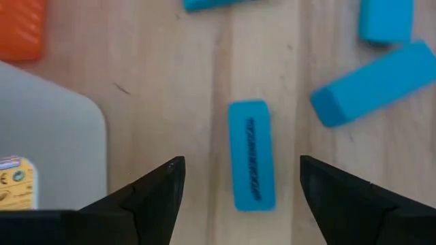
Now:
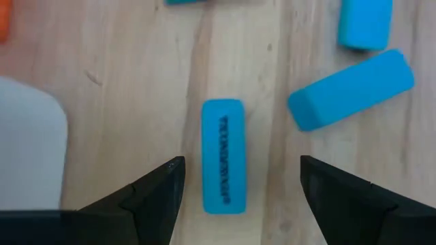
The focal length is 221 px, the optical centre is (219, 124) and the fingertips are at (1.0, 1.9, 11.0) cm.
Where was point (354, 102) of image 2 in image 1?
[379, 97]
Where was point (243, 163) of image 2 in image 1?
[271, 162]
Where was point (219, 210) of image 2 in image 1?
[249, 207]
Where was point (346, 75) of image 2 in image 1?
[369, 71]
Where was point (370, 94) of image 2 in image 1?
[395, 89]
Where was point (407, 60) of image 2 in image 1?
[432, 50]
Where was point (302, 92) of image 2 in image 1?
[324, 89]
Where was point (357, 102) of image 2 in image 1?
[381, 97]
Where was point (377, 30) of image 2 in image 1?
[400, 23]
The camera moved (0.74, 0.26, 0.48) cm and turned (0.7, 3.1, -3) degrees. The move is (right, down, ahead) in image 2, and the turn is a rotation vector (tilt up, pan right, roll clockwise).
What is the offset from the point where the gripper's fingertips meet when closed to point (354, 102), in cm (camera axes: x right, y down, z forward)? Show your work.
In image 1: (379, 97)
Lens distortion: small
Without the rotation = (379, 97) rotated by (-0.7, -3.1, 3) degrees = (362, 108)
Disparity in x = 362 - 354 = 8 px, too small to triangulate
Depth by eye ~ 10.6 cm
Right of the camera = (x - centre x) * depth / focal length = (354 - 219) * 10.6 / 221 = 6.5 cm
Down from the camera = (y - centre y) * depth / focal length = (102 - 124) * 10.6 / 221 = -1.1 cm
From the fingertips = (right, down, depth) - fingertips = (6.5, -1.1, 10.6) - (1.0, 1.9, 11.0) = (5.5, -3.0, -0.4) cm
Between the fingers? no
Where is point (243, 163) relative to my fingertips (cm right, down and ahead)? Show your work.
In image 1: (271, 162)
Lens distortion: small
Without the rotation = (271, 162) rotated by (-0.7, -3.1, 3) degrees = (257, 167)
Disparity in x = 257 - 243 = 14 px
Pixels from centre = 257 - 219 = 38 px
Depth = (focal length * move right - pixels from centre * move ahead) / disparity = (221 * 0.74 - 38 * 0.48) / 14 = (163.54 - 18.24) / 14 = 145.3 / 14 = 10.4 cm
Right of the camera = (x - centre x) * depth / focal length = (243 - 219) * 10.4 / 221 = 1.1 cm
Down from the camera = (y - centre y) * depth / focal length = (163 - 124) * 10.4 / 221 = 1.8 cm
From the fingertips = (right, down, depth) - fingertips = (1.1, 1.8, 10.4) - (1.0, 1.9, 11.0) = (0.1, -0.1, -0.6) cm
Between the fingers? yes
